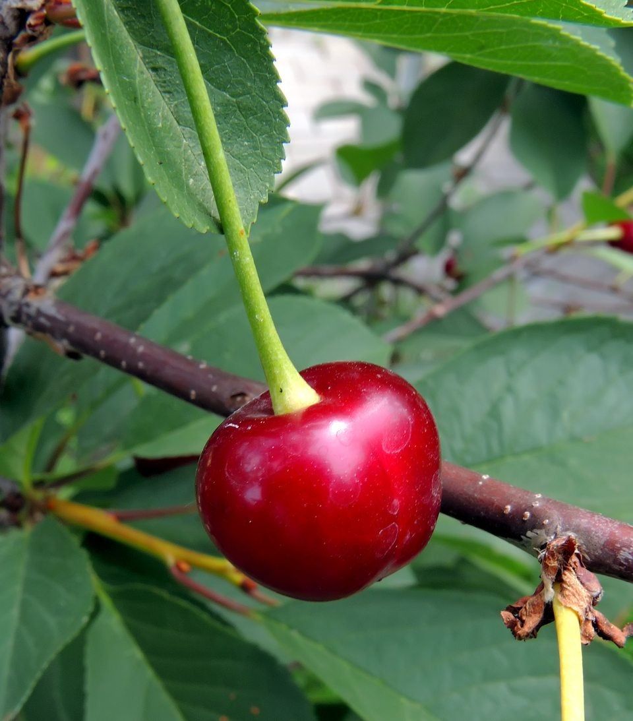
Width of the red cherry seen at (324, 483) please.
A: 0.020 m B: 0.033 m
A
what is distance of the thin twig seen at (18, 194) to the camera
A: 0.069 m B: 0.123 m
B
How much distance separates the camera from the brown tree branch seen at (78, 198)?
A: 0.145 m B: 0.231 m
A
